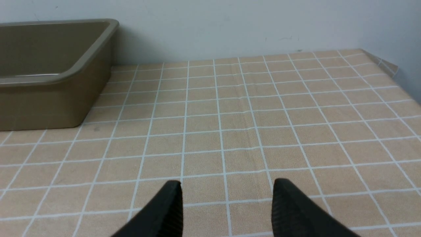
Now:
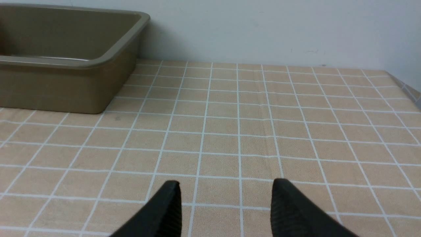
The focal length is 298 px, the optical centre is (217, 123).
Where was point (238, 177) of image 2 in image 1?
[223, 173]
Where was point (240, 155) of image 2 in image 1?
[223, 150]
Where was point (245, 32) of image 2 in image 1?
[217, 26]
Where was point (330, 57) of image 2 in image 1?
[305, 42]
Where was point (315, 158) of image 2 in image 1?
[297, 143]
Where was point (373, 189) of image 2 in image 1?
[356, 167]
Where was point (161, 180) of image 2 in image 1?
[146, 185]
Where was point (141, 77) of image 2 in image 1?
[118, 85]
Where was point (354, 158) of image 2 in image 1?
[335, 139]
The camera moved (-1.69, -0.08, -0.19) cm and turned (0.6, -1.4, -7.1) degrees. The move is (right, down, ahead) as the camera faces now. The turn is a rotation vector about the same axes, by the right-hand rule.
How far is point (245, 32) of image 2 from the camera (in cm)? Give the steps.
Match in image 1: (217, 26)
Lens distortion: small
With the camera's turn undone = (217, 26) rotated by (-0.6, 1.4, 7.1) degrees = (236, 31)
Disparity in x = 236 - 245 = -9 px, too small to triangulate
Estimated depth ≈ 55.4 cm
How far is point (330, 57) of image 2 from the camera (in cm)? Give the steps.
Match in image 1: (305, 42)
Lens distortion: small
With the camera's turn undone = (305, 42) rotated by (-0.6, 1.4, 7.1) degrees = (322, 57)
Disparity in x = 322 - 330 = -8 px, too small to triangulate
Estimated depth ≈ 57.8 cm
